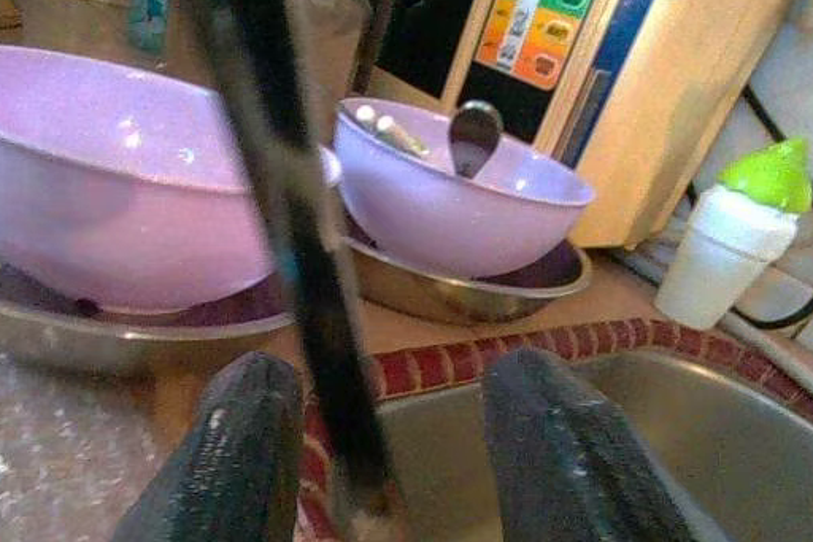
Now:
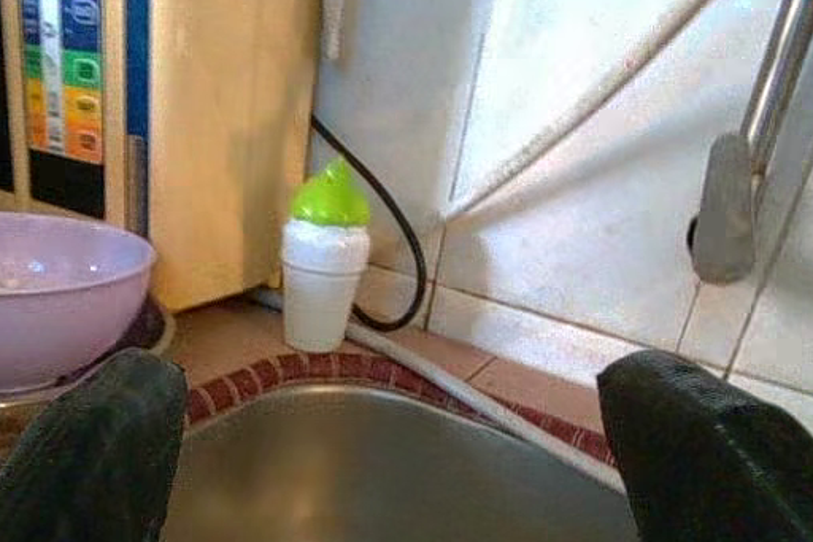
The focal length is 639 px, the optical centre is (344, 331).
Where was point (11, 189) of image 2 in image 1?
[437, 94]
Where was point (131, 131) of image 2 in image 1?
[597, 64]
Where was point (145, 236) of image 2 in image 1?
[572, 169]
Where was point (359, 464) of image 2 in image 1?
[696, 449]
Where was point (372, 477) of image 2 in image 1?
[704, 465]
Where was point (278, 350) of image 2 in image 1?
[651, 313]
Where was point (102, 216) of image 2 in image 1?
[531, 141]
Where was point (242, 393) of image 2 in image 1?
[618, 343]
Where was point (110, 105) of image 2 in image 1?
[586, 35]
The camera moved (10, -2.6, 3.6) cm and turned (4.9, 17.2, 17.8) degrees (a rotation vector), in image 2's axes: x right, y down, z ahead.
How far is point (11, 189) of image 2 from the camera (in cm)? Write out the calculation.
In image 1: (437, 94)
Lens distortion: small
Without the rotation = (437, 94) rotated by (-4.9, -17.2, -17.8) degrees = (179, 163)
Disparity in x = 179 − 11 = 168 px
Pixels from centre = 179 − 344 = -165 px
Depth = (focal length × move right − pixels from centre × move ahead) ÷ disparity = (639 × 10 − (-165) × 3.6) ÷ 168 = (6390 − (-594)) ÷ 168 = 6984 ÷ 168 = 41.6 cm
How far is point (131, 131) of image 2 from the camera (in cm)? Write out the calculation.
In image 1: (597, 64)
Lens distortion: small
Without the rotation = (597, 64) rotated by (-4.9, -17.2, -17.8) degrees = (315, 107)
Disparity in x = 315 − 131 = 184 px
Pixels from centre = 315 − 344 = -29 px
Depth = (focal length × move right − pixels from centre × move ahead) ÷ disparity = (639 × 10 − (-29) × 3.6) ÷ 184 = (6390 − (-104.4)) ÷ 184 = 6494.4 ÷ 184 = 35.3 cm
